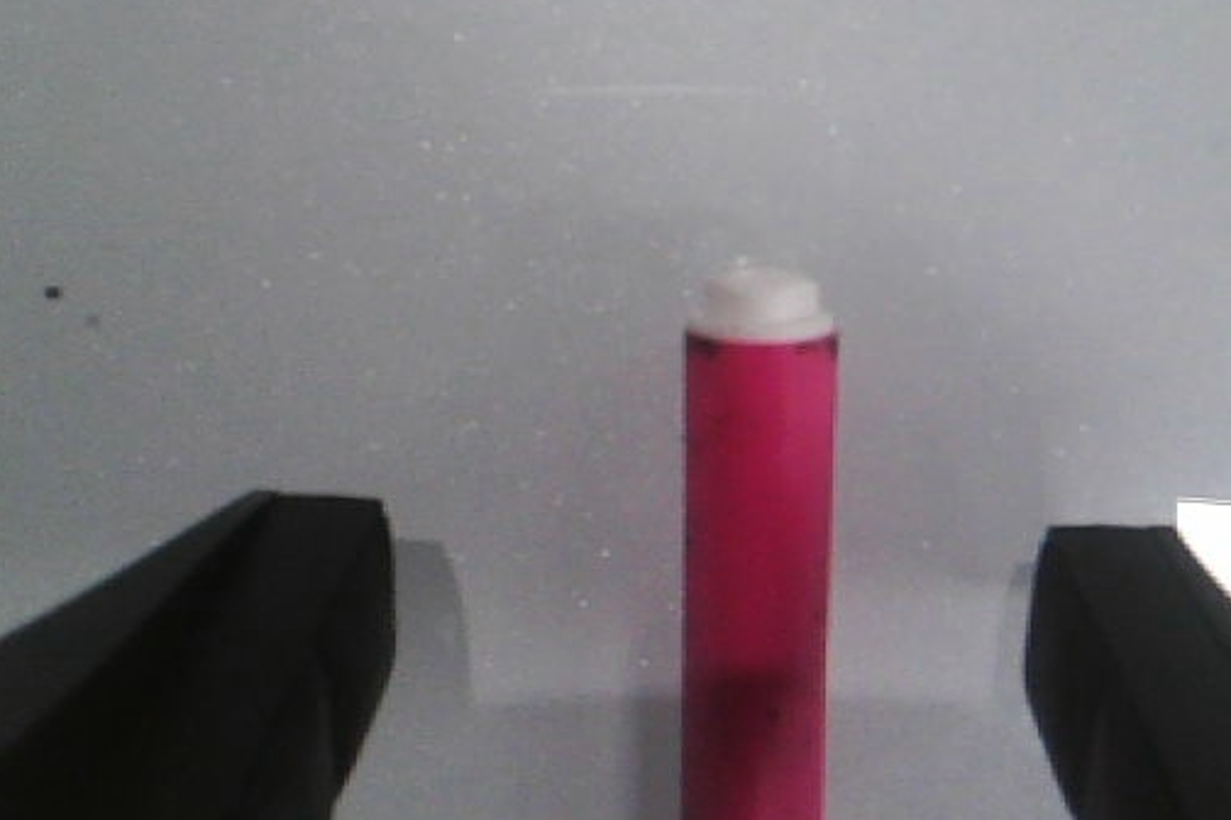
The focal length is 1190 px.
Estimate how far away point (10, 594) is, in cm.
14.1
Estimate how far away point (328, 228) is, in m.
0.135
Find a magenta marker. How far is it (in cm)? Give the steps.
Pixel: (763, 338)
Edges: (684, 613), (826, 614)
Size in the image = sqrt((826 - 684)^2 + (614 - 613)^2) = 142 px
Real size ≈ 1.6 cm
Depth = focal length * real size / size in the image = 1190 * 1.6 / 142 = 13.4 cm
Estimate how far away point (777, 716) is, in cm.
13.1
